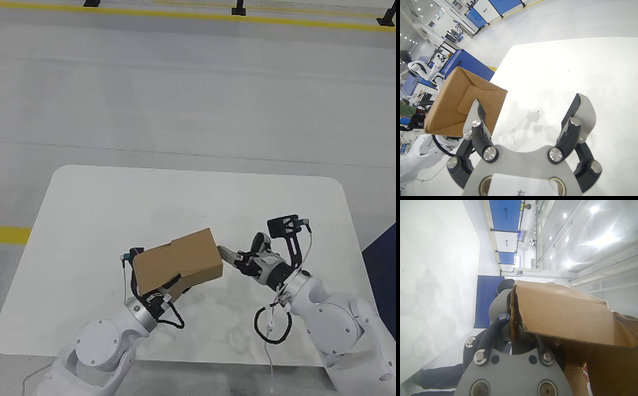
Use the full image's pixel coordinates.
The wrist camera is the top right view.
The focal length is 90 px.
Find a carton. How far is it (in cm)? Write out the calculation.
Location: (461, 103)
Endpoints: (453, 136), (483, 78)
Size in the image = √((483 - 453)² + (136 - 78)²) = 65 px
Actual size ≈ 8.6 cm
Depth = focal length · actual size / size in the image = 90 · 8.6 / 65 = 11.9 cm
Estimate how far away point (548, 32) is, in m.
1.602
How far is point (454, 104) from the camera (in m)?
0.109
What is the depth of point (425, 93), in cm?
389.0
